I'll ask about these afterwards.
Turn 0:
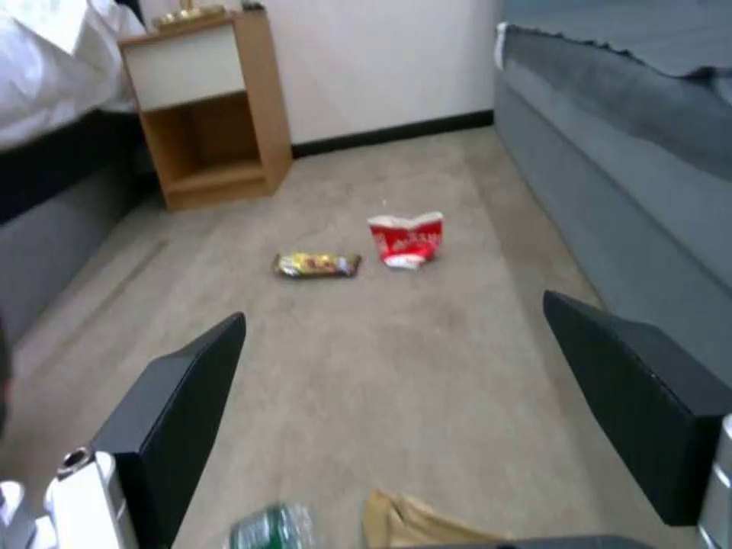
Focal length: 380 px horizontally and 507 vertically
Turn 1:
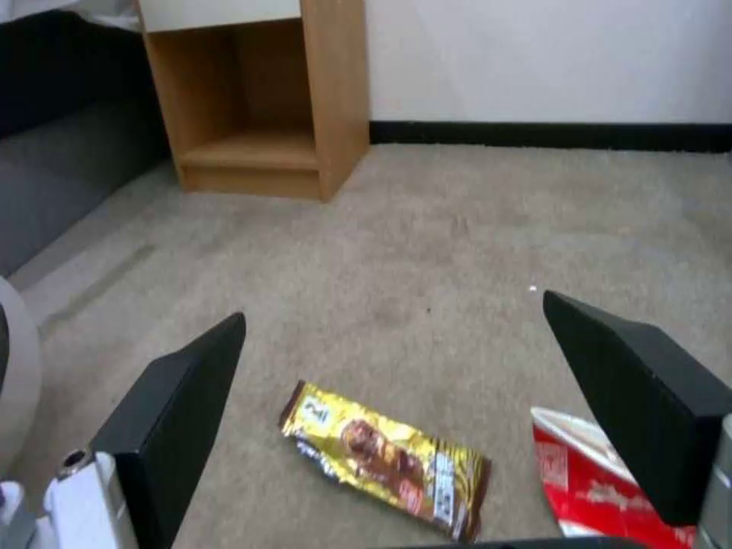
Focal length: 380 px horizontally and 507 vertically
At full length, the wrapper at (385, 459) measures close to 0.202 meters.
